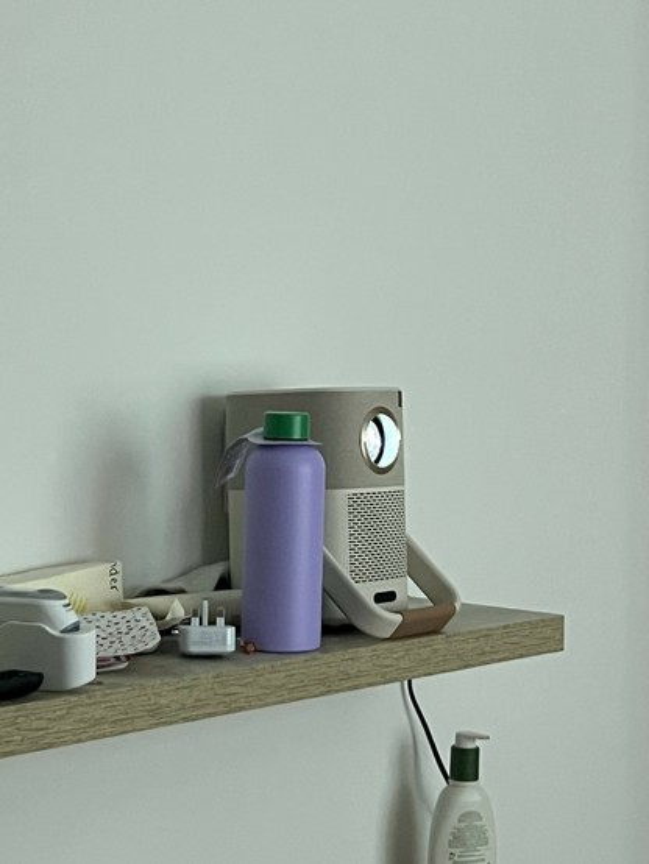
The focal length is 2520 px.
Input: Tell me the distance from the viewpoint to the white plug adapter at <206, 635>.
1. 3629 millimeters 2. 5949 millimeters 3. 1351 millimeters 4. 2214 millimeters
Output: 4
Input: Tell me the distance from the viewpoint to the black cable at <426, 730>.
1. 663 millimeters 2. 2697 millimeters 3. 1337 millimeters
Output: 2
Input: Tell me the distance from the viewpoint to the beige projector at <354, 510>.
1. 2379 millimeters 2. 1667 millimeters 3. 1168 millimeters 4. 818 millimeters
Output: 1
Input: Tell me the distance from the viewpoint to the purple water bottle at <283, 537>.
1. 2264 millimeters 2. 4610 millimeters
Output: 1
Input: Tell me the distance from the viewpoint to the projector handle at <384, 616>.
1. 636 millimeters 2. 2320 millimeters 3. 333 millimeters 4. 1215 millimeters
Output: 2
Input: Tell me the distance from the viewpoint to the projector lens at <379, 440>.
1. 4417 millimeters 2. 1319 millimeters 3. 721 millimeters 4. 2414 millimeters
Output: 4
